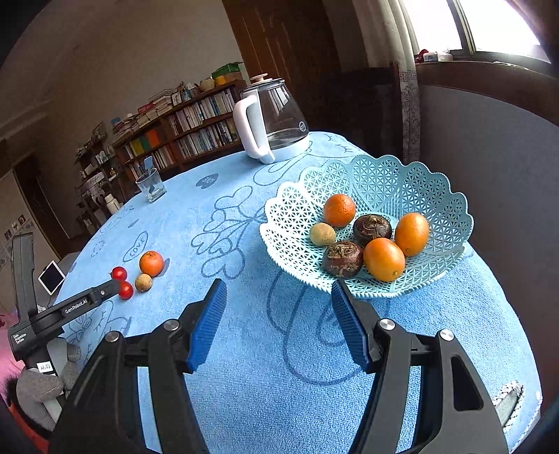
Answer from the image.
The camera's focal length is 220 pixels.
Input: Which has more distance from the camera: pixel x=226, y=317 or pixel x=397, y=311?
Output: pixel x=226, y=317
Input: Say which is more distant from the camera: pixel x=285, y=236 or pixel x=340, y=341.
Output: pixel x=285, y=236
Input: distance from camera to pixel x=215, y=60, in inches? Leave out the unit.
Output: 55.2
